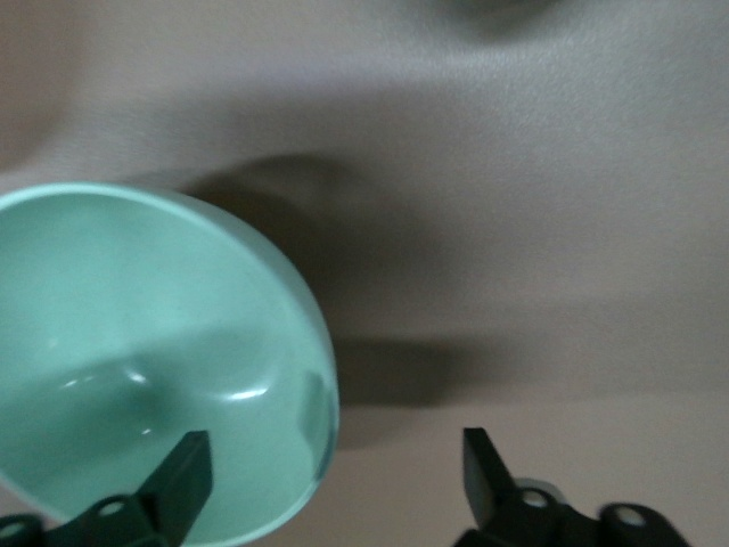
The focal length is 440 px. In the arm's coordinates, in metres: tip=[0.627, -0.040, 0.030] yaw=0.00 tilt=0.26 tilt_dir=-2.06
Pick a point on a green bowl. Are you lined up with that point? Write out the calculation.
Green bowl: pixel (127, 342)
Going straight down, the gripper lands at: (338, 435)
Offset right in the picture ≈ -0.097 m
Offset up in the picture ≈ 0.021 m
Picture right, in the arm's axes = (cos(yaw), sin(yaw)) = (cos(0.00), sin(0.00)) = (1.000, 0.000)
Picture up, in the arm's axes = (-sin(yaw), cos(yaw)) = (0.000, 1.000)
Move = offset right · picture right + offset up · picture up = -0.097 · (1.000, 0.000) + 0.021 · (0.000, 1.000) = (-0.097, 0.021) m
New position = tip + move = (0.627, -0.040) + (-0.097, 0.021) = (0.530, -0.019) m
Distance to move = √((-0.097)² + 0.021²) = 0.099 m
Lined up (within 0.02 m)? 0.099 ≥ 0.02, so no
